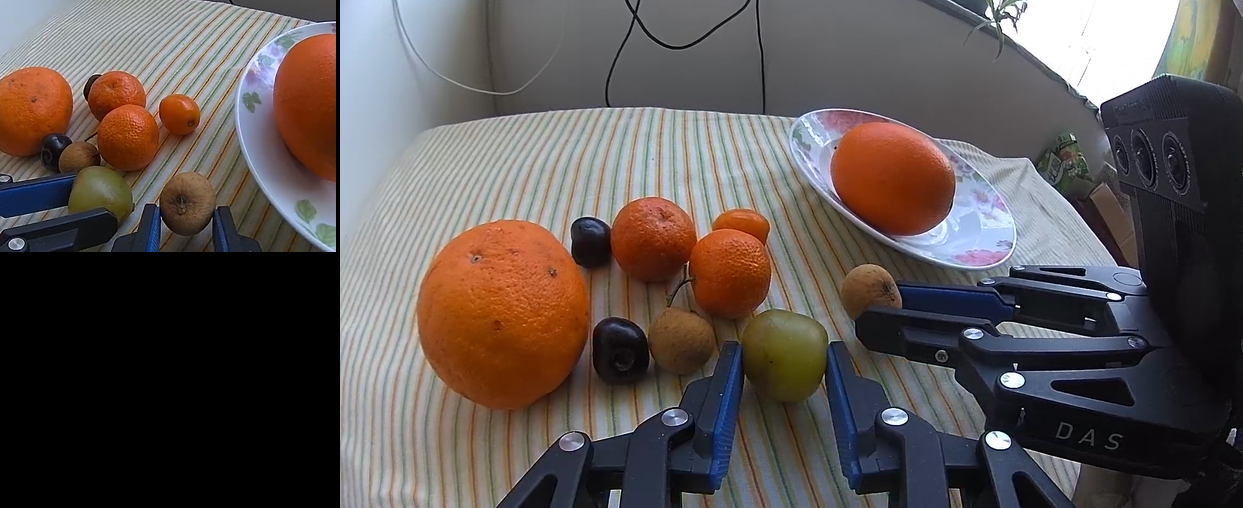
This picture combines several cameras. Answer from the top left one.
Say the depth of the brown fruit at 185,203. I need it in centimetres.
About 11.4 centimetres.

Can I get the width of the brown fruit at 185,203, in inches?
About 0.9 inches.

